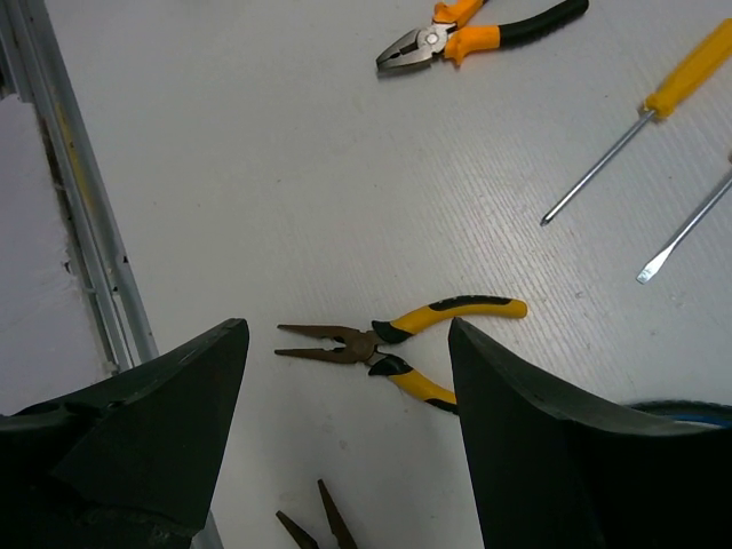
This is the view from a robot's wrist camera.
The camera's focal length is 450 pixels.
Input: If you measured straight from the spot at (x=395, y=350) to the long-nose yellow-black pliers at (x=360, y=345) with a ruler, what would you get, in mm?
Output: 23 mm
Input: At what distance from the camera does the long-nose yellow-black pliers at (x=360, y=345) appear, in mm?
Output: 293 mm
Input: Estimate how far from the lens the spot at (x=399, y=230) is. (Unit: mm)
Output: 305 mm
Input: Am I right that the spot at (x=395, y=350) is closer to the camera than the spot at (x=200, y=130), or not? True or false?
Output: True
